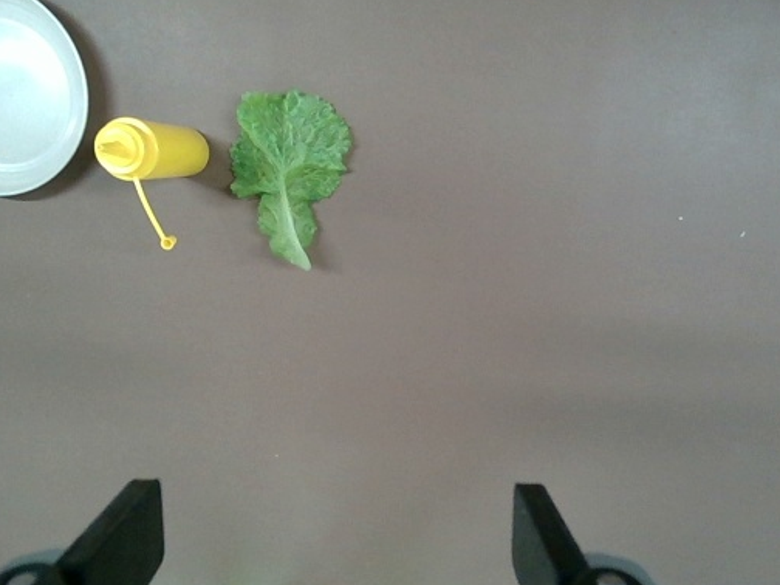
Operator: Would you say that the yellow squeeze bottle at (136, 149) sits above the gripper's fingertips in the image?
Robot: Yes.
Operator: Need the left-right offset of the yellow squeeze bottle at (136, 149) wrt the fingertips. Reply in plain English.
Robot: About 172 mm left, I think.
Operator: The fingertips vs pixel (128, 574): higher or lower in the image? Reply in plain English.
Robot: The fingertips are higher in the image.
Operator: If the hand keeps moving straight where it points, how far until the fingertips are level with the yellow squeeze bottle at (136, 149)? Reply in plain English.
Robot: The yellow squeeze bottle at (136, 149) is 303 mm ahead.
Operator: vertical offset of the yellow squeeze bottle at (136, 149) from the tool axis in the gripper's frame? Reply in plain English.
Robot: That's 124 mm up, gripper frame.
